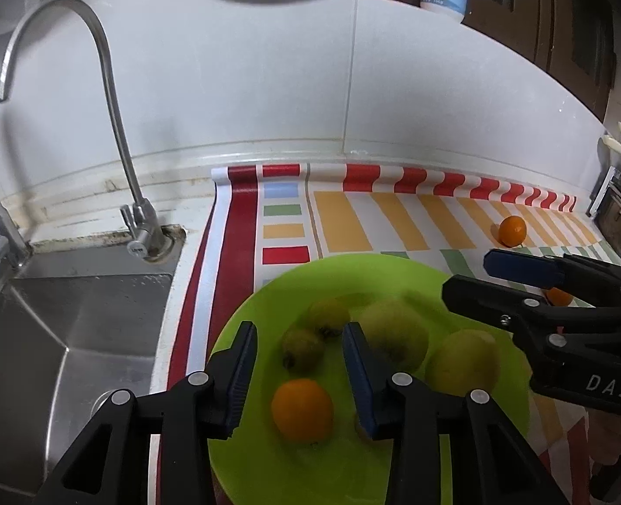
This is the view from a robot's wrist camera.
- Does the spot at pixel (301, 258) fall at a range of less than 100 mm from the camera? Answer yes or no.
- no
- Where along the depth axis is the spot at pixel (261, 228), counting from the camera? [mm]
- Approximately 268 mm.
- Could you estimate how far the spot at pixel (399, 357) is from the camera? [mm]
- That's 136 mm.
- So which is further, the spot at pixel (482, 340) or the spot at pixel (503, 175)?
- the spot at pixel (503, 175)
- What distance is the spot at pixel (390, 451) from the camera at? [mm]
- About 120 mm from the camera.
- what is distance of the spot at pixel (499, 374) to the camera
[mm]
- 121 mm, roughly.
